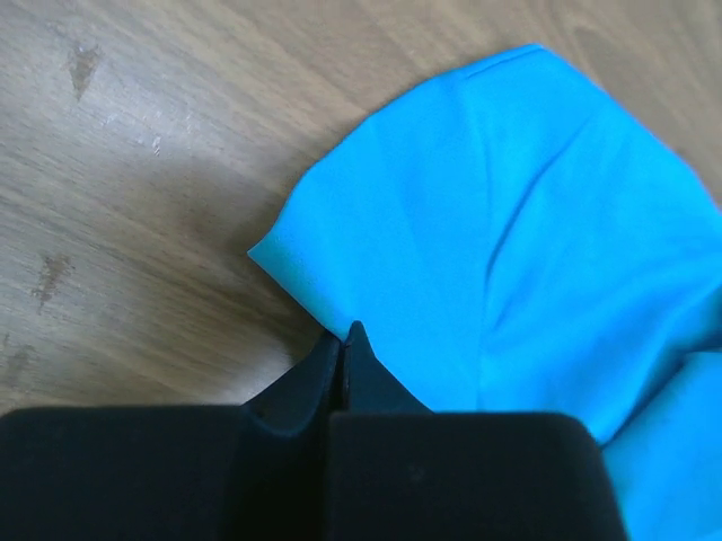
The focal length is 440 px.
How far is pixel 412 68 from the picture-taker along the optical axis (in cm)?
16.3

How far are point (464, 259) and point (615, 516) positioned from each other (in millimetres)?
149

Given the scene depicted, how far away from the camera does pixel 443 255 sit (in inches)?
6.75

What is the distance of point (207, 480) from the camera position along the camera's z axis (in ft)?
0.101

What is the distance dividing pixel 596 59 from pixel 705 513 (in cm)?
22.3

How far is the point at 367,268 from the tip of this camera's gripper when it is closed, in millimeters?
24

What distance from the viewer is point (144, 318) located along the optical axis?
0.140 metres

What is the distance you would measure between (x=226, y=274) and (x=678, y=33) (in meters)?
0.249

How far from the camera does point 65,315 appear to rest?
5.16 inches

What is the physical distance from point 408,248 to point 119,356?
10.4 cm

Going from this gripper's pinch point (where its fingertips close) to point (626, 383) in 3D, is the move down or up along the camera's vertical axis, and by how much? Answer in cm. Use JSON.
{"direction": "down", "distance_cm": 3.3}

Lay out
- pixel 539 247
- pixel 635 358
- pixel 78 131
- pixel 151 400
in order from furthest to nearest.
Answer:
pixel 635 358
pixel 539 247
pixel 151 400
pixel 78 131

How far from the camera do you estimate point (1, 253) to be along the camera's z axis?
0.400ft

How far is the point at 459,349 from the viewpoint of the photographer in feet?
0.586

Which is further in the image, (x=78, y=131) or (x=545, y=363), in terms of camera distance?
(x=545, y=363)

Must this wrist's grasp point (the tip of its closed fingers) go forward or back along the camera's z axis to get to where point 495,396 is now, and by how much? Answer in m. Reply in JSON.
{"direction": "forward", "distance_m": 0.041}

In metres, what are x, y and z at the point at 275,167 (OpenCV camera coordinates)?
(-0.030, -0.037, 0.149)

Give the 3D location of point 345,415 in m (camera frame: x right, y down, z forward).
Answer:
(-0.001, 0.011, 0.034)

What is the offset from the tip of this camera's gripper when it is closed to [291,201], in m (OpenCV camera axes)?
(-0.017, -0.043, -0.004)

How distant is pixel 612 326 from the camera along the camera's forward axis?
212 millimetres

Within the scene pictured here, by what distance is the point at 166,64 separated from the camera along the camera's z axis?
5.14 inches

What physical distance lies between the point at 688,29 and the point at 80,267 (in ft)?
0.963

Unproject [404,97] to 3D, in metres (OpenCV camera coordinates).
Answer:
(0.015, -0.065, 0.160)

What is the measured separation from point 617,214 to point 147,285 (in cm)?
20.3

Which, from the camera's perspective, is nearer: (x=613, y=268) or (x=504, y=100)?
(x=504, y=100)

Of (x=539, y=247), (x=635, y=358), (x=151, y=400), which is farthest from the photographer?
(x=635, y=358)
